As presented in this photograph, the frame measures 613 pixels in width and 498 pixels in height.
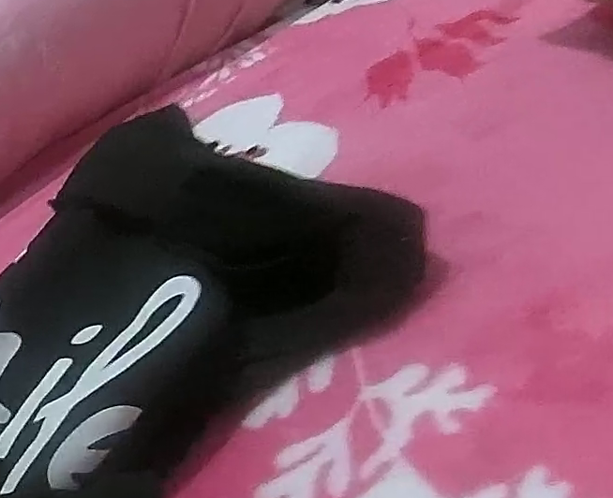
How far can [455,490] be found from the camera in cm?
16.3

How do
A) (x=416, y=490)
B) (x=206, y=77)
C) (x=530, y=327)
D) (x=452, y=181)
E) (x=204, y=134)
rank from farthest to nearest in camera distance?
(x=206, y=77) → (x=204, y=134) → (x=452, y=181) → (x=530, y=327) → (x=416, y=490)

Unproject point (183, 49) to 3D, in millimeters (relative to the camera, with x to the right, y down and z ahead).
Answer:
(-107, -189, 631)

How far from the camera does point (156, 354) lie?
0.20 meters

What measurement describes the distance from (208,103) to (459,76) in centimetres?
23.0

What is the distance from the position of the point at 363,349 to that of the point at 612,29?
278 mm

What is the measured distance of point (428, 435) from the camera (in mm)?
182

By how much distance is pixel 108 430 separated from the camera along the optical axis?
19.2 cm

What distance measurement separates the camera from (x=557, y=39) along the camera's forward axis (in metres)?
0.39

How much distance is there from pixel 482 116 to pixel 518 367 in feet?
0.61

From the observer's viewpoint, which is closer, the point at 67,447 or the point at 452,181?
the point at 67,447

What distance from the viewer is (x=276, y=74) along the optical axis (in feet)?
1.78

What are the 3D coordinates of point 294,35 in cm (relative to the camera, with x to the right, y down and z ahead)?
(-0.4, -19.5, 62.2)

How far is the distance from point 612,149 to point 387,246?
0.12 meters

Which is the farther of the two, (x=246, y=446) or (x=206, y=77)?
(x=206, y=77)

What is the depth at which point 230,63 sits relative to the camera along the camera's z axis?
2.061 ft

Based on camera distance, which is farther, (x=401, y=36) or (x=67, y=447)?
(x=401, y=36)

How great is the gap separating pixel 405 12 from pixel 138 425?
1.479 ft

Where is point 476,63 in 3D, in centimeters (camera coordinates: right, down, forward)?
(10.5, -11.3, 40.6)

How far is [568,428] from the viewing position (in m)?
0.17

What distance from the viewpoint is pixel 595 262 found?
21.7 centimetres

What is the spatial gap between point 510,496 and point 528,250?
10.5 cm

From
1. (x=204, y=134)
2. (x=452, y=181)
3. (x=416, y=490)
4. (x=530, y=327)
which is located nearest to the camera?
(x=416, y=490)
